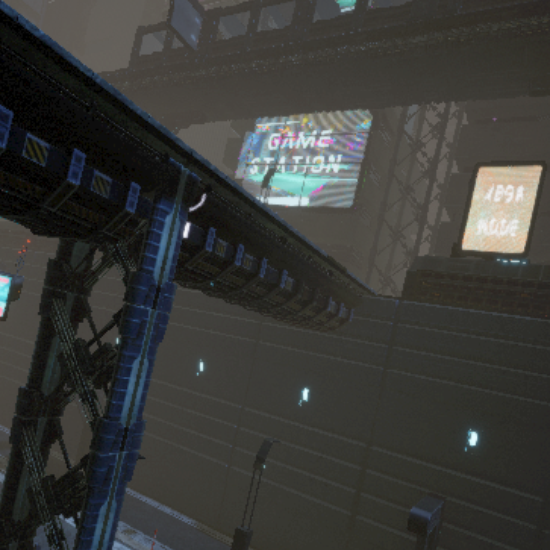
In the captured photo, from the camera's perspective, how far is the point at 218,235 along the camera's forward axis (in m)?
12.1

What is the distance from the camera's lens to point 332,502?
1948cm

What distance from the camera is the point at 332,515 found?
1933cm

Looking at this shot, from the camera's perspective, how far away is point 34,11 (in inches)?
2485

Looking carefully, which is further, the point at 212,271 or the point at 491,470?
the point at 491,470

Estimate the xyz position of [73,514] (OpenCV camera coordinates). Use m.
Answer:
(-4.51, 5.37, 9.82)

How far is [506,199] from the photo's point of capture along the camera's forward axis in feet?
99.4

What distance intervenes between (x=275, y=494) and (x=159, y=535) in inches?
208

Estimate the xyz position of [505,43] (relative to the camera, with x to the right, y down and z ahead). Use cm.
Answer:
(916, -926, 2265)

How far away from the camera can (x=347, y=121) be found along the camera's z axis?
35567 mm

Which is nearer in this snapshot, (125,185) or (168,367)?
(125,185)

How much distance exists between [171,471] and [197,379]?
193 inches

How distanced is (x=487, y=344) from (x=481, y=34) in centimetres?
1312

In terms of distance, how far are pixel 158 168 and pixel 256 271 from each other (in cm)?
489

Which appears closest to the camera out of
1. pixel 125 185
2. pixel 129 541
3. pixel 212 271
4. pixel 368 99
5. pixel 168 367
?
pixel 125 185

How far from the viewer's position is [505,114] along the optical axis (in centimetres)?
3253

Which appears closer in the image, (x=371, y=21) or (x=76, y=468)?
(x=76, y=468)

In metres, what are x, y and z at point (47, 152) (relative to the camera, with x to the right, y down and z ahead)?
(-3.50, -1.85, 7.27)

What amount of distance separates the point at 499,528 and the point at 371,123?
25673 millimetres

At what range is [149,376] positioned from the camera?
9808 millimetres

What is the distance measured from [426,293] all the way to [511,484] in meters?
7.61

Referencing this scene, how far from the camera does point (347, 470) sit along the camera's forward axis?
19568 mm

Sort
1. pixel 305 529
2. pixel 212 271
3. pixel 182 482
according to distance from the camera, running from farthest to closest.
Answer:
pixel 182 482
pixel 305 529
pixel 212 271
